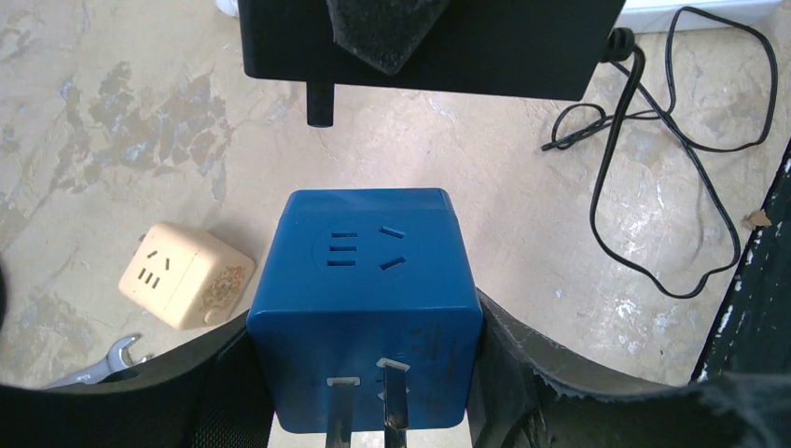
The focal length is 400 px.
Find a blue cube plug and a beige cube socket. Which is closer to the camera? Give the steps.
Blue cube plug: at (367, 301), depth ≈ 10.0 cm
Beige cube socket: at (185, 279), depth ≈ 25.8 cm
Comparison: 10.0 < 25.8
Closer: blue cube plug
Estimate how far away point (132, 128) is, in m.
0.350
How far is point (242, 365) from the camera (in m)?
0.095
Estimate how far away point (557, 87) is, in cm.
8.3
